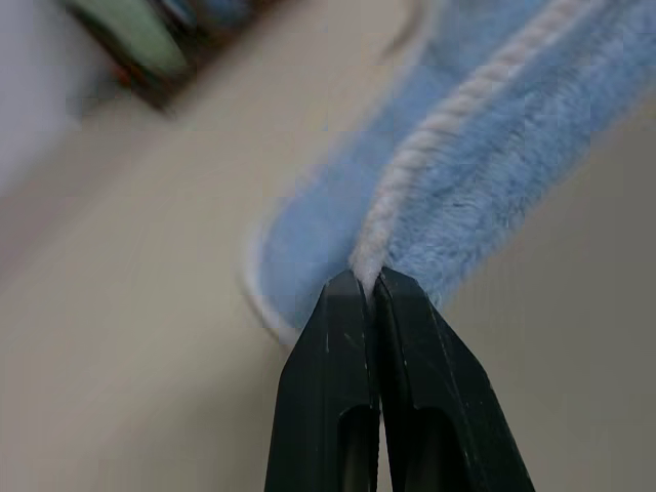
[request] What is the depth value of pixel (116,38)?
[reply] Estimated at 35.1 centimeters.
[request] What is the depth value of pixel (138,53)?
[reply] Estimated at 35.1 centimeters.
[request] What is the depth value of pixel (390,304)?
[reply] Estimated at 7.6 centimeters.
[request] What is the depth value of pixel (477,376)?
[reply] Estimated at 6.4 centimeters.
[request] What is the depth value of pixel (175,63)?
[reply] Estimated at 36.3 centimeters.
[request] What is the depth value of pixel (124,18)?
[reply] Estimated at 32.0 centimeters.
